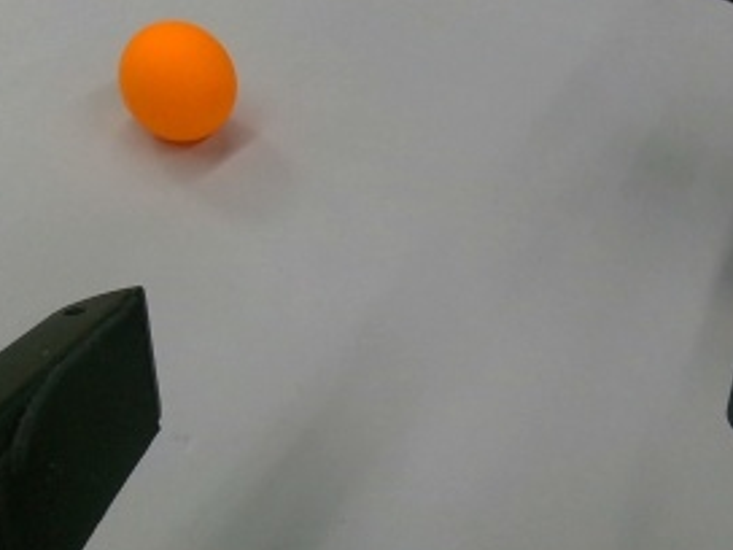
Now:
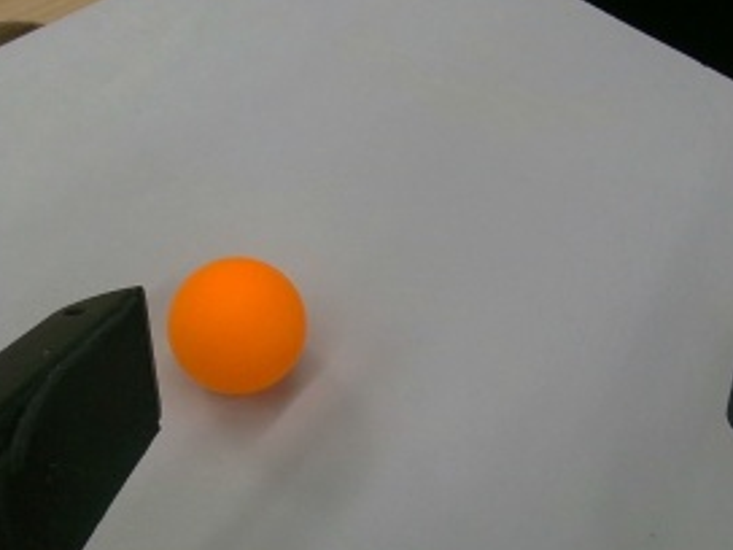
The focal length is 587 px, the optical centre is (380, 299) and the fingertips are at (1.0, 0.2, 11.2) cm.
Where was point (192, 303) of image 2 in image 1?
[136, 58]
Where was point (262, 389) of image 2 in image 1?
[200, 138]
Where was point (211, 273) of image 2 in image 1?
[150, 34]
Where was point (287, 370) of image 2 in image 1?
[223, 121]
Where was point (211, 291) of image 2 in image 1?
[152, 41]
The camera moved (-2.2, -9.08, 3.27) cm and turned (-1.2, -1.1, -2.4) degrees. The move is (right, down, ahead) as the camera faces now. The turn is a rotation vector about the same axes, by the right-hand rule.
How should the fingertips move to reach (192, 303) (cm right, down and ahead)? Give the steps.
Match in image 1: (136, 58)
Lens distortion: small
With the camera's turn undone = (136, 58) rotated by (1.2, 1.1, 2.4) degrees = (158, 36)
Shift in y = 36 − 303 = -267 px
Pixels from centre = 36 − 299 = -263 px
Depth = (focal length × move down − pixels from centre × move ahead) ÷ shift = (587 × (-9.08) − (-263) × 3.27) ÷ (-267) = (-5329.96 − (-860.01)) ÷ (-267) = -4469.95 ÷ (-267) = 16.7 cm
Right of the camera = (x − centre x) × depth ÷ focal length = (192 − 380) × 16.7 ÷ 587 = -5.3 cm
Down from the camera = (y − centre y) × depth ÷ focal length = (303 − 299) × 16.7 ÷ 587 = 0.1 cm
Offset = (right, down, depth) − fingertips = (-5.3, 0.1, 16.7) − (1.0, 0.2, 11.2) = (-6.3, -0.1, 5.5) cm
Would closing now pinch that exact spot? no
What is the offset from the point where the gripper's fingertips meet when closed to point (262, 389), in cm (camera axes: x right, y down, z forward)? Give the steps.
Match in image 1: (200, 138)
Lens distortion: small
With the camera's turn undone = (200, 138) rotated by (1.2, 1.1, 2.4) degrees = (218, 118)
Shift in y = 118 − 389 = -271 px
Pixels from centre = 118 − 299 = -181 px
Depth = (focal length × move down − pixels from centre × move ahead) ÷ shift = (587 × (-9.08) − (-181) × 3.27) ÷ (-271) = (-5329.96 − (-591.87)) ÷ (-271) = -4738.09 ÷ (-271) = 17.5 cm
Right of the camera = (x − centre x) × depth ÷ focal length = (262 − 380) × 17.5 ÷ 587 = -3.5 cm
Down from the camera = (y − centre y) × depth ÷ focal length = (389 − 299) × 17.5 ÷ 587 = 2.7 cm
Offset = (right, down, depth) − fingertips = (-3.5, 2.7, 17.5) − (1.0, 0.2, 11.2) = (-4.5, 2.5, 6.3) cm
Would closing now pinch that exact spot? no
